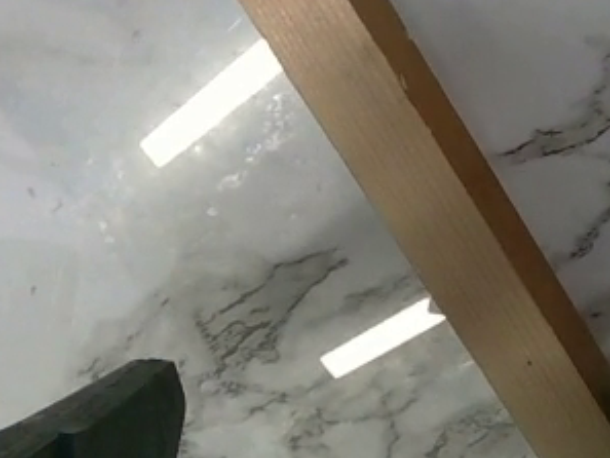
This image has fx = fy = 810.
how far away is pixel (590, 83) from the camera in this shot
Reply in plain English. Relative to the camera, pixel (590, 83) sits at a depth of 14.3 cm.
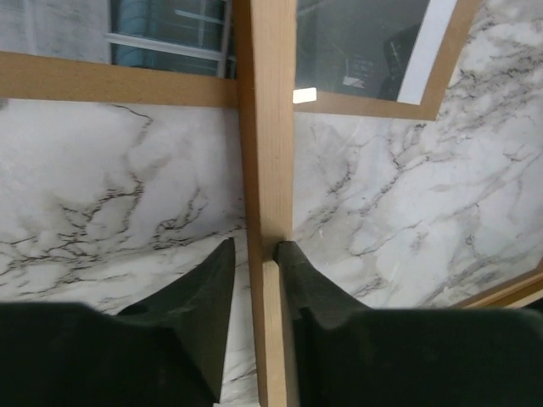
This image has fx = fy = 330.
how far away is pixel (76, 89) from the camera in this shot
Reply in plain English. Relative to the camera, pixel (76, 89) sits at a depth of 10.6 cm.
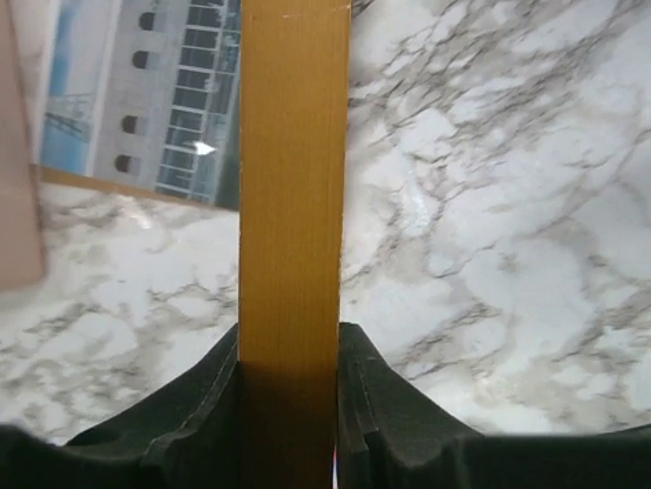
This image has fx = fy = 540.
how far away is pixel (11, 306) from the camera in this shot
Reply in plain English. Relative to the camera, pixel (11, 306) sits at a depth of 56.8 cm.
